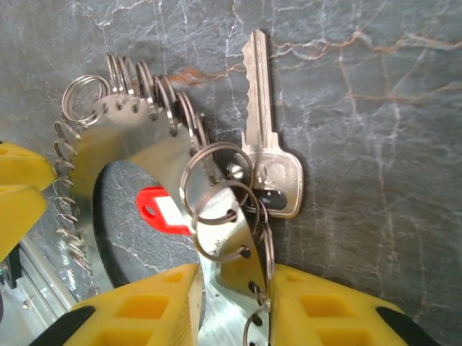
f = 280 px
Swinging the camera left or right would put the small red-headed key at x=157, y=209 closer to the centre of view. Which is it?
left
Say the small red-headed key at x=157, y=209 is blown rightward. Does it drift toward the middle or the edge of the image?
the middle
